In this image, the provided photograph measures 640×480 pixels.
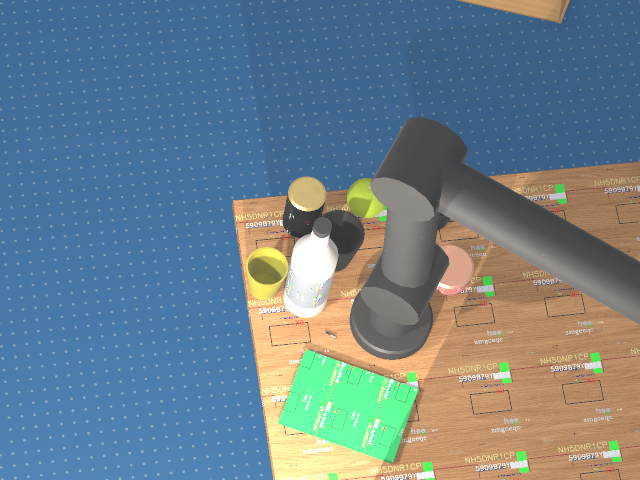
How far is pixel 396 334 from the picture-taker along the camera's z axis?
4095 mm

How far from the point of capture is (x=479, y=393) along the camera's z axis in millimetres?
4116

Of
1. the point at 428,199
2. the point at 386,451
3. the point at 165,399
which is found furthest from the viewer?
the point at 165,399

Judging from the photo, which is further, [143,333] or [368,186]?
[143,333]

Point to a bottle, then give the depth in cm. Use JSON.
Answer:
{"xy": [311, 271], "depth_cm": 396.8}

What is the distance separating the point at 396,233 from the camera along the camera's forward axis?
147.90 inches

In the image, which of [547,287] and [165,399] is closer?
[547,287]

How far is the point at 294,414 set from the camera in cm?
405.5

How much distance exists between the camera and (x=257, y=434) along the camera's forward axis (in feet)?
15.92

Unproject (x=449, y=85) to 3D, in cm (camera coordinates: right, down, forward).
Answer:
(28.2, -33.7, 522.7)

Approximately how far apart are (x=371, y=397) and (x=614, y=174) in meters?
0.63

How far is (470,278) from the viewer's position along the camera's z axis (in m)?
4.17

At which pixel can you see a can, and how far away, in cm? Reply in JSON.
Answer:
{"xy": [303, 206], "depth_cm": 409.2}

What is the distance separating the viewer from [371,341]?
409.7 cm

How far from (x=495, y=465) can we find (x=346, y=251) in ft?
1.51

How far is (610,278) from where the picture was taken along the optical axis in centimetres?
358.2

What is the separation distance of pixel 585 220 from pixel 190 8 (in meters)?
1.32

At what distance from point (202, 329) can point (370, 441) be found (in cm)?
95.7

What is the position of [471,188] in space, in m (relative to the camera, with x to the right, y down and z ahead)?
(0.227, -0.077, 3.591)
